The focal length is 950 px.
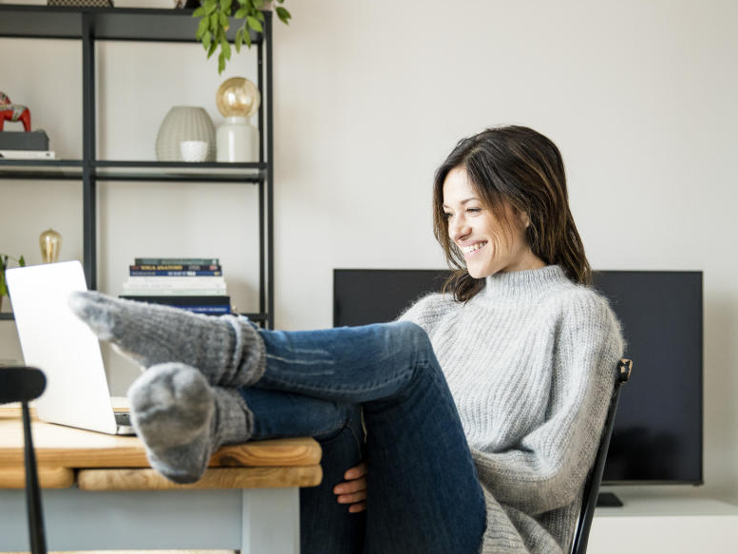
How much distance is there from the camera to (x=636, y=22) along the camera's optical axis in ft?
10.6

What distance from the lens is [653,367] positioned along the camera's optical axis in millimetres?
2977

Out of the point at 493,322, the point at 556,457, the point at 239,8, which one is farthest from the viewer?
the point at 239,8

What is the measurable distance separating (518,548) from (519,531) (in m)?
0.09

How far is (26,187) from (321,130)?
938 millimetres

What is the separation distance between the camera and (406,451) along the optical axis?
1165 mm

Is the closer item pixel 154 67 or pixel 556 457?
pixel 556 457

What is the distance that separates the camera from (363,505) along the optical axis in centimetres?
125

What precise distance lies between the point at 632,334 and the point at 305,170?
113 centimetres

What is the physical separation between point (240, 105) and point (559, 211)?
1.42 metres

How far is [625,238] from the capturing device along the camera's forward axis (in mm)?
3199

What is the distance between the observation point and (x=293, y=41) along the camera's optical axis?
302 cm

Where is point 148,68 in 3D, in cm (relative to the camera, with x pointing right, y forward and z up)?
(-69, 296, 65)

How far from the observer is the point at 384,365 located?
102 centimetres

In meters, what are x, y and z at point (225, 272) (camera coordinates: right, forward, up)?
(-0.45, 2.97, 0.02)

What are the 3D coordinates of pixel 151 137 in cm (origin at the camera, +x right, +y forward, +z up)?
(-68, 295, 44)

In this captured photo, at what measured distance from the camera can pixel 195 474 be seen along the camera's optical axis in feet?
2.81

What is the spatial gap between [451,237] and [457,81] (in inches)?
60.2

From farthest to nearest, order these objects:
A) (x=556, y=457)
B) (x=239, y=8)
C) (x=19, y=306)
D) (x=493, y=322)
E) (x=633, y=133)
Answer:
(x=633, y=133) > (x=239, y=8) > (x=493, y=322) > (x=556, y=457) > (x=19, y=306)

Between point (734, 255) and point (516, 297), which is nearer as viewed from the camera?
point (516, 297)

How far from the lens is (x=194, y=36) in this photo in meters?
2.91

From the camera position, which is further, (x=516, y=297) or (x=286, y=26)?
(x=286, y=26)

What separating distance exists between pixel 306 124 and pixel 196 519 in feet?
7.08
